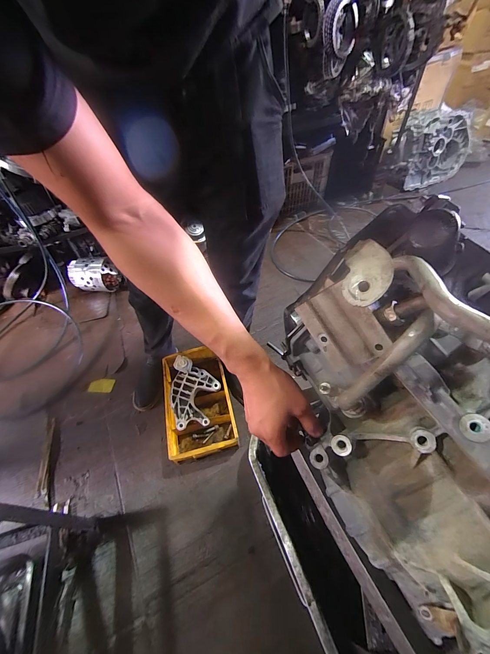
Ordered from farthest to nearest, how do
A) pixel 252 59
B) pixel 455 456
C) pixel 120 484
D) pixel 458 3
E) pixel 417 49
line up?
pixel 458 3 → pixel 417 49 → pixel 120 484 → pixel 252 59 → pixel 455 456

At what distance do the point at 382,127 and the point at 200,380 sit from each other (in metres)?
1.659

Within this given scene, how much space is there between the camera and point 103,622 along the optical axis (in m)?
0.643

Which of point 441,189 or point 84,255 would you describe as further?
point 441,189

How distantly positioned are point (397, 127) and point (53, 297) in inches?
77.26

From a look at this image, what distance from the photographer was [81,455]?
0.856 m

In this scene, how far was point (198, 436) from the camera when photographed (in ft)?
2.742

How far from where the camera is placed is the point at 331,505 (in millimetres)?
400

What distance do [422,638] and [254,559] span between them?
16.88 inches

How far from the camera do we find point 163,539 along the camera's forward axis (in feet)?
2.352

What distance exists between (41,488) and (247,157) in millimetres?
1051

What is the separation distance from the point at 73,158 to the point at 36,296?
1224mm

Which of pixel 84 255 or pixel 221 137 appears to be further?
pixel 84 255

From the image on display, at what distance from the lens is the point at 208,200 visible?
50.7 cm

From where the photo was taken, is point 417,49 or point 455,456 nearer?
point 455,456

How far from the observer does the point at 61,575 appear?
2.319 feet

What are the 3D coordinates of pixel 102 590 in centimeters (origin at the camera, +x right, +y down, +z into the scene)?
(-35.8, 66.2, 67.7)

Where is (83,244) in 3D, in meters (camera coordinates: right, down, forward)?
(-0.718, -0.366, 1.197)

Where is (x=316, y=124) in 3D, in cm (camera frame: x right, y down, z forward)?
(31.7, -90.2, 119.9)

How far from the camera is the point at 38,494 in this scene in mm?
810

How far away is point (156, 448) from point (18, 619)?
1.482 ft

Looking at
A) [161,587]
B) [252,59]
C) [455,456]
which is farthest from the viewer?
[161,587]

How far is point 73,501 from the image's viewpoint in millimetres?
788
